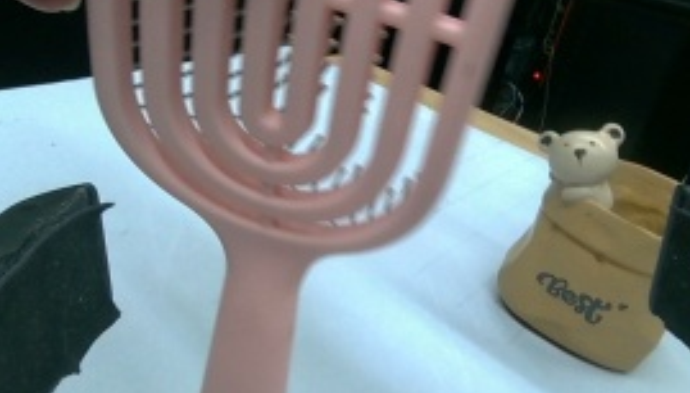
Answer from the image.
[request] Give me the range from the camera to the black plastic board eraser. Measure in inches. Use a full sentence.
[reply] I don't see a black plastic board eraser.
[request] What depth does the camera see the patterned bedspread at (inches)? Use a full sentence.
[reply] I don't see the patterned bedspread anywhere in the frame.
[request] What's the 3D distance point [547, 37] to point [683, 355] (inches)? Use a full sentence.
[reply] Point [683, 355] lies at a distance from point [547, 37] of about 71.0 inches.
[request] Depth order question: does the pink handle come after point [337, 288] going away from the camera? Answer yes or no.
[reply] No.
